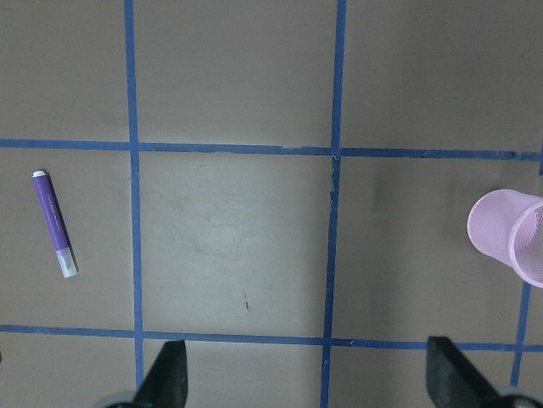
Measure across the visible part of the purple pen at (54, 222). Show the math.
Real size ~ 13.5 cm
Endpoints: (38, 170), (71, 276)
Apparent size = sqrt((71 - 38)**2 + (276 - 170)**2) = 111 px
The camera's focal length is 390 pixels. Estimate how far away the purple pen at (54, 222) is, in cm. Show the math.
Distance = focal length * real size / apparent size = 390 * 13.5 / 111 = 47.4 cm
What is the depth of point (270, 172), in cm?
47.0
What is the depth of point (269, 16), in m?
0.443
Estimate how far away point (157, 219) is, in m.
0.483
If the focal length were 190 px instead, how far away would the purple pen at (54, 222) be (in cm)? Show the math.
Distance = focal length * real size / apparent size = 190 * 13.5 / 111 = 23.1 cm
